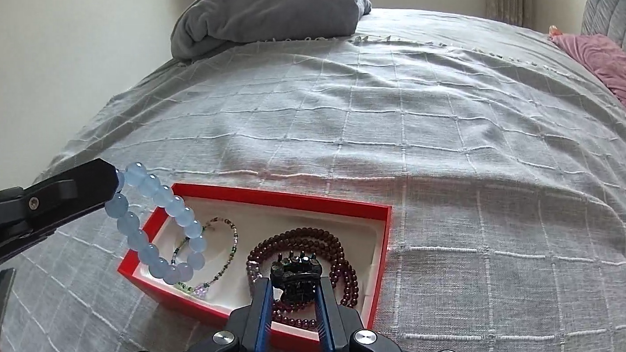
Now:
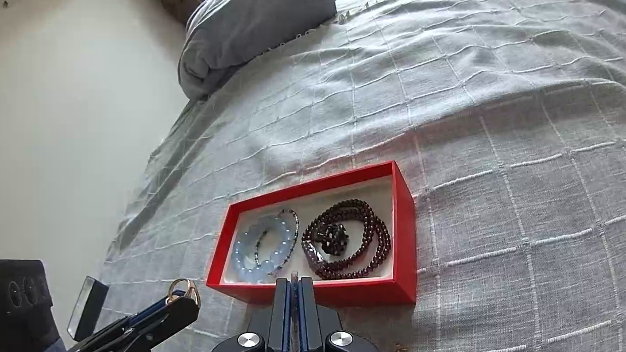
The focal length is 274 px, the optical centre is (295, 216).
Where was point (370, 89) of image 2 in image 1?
[367, 118]
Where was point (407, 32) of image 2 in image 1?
[422, 79]
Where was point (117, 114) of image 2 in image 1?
[100, 45]
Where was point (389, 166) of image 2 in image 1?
[384, 211]
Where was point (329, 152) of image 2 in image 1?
[302, 166]
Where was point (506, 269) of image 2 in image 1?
out of view
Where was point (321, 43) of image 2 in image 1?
[328, 54]
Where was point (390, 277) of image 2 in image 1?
hidden
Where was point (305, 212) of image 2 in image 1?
[261, 225]
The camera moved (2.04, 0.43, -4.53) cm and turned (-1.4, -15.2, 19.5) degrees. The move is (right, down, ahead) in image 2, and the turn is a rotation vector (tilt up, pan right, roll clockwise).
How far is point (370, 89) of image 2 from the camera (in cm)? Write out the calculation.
Same point in image 1: (367, 118)
Lens distortion: too large to triangulate
Depth by eye ≈ 33.7 cm
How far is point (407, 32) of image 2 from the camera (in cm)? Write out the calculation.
Same point in image 1: (422, 79)
Lens distortion: too large to triangulate
Depth by eye ≈ 36.6 cm
